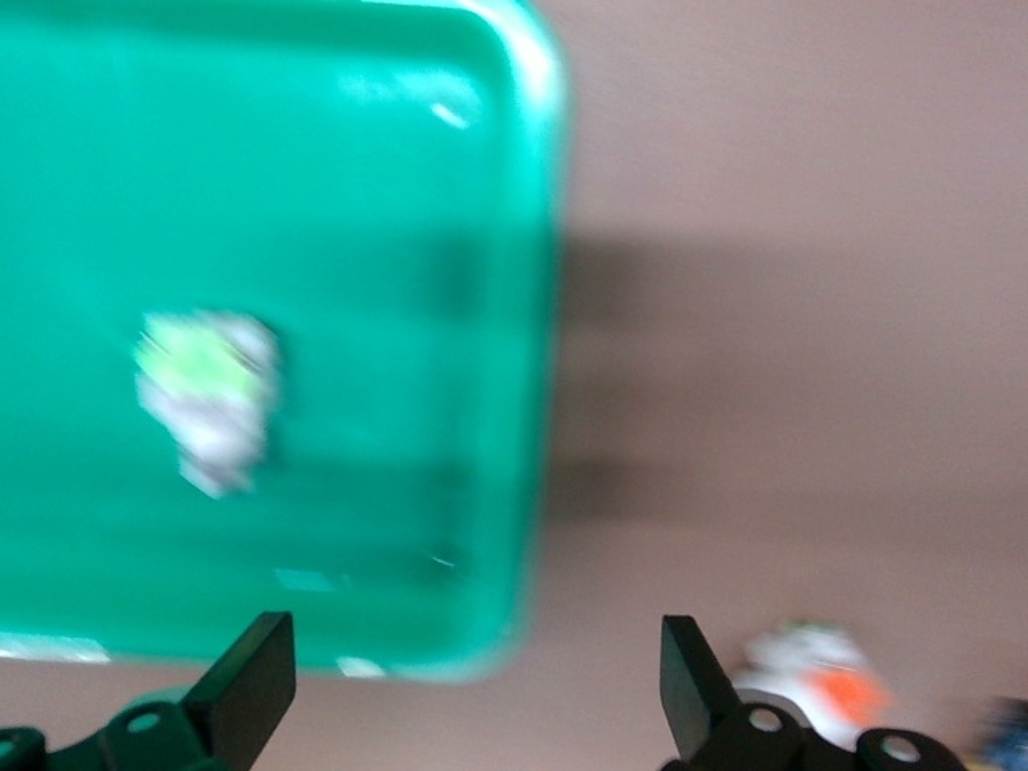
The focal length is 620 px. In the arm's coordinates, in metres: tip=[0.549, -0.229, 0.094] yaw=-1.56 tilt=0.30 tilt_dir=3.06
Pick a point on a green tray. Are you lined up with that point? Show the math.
Green tray: pixel (481, 191)
Where the gripper would land: (496, 480)
Error right in the picture ≈ -0.004 m
Error up in the picture ≈ 0.102 m
Picture right, in the arm's axes = (cos(yaw), sin(yaw)) = (cos(-1.56), sin(-1.56)) = (0.011, -1.000)
Picture up, in the arm's axes = (-sin(yaw), cos(yaw)) = (1.000, 0.011)
Move = error right × picture right + error up × picture up = -0.004 × (0.011, -1.000) + 0.102 × (1.000, 0.011) = (0.102, 0.005) m
Goal = tip + move = (0.549, -0.229) + (0.102, 0.005) = (0.651, -0.224) m
Length of the move = √(0.102² + 0.005²) = 0.102 m
Lined up (within 0.02 m)? 0.102 ≥ 0.02, so no
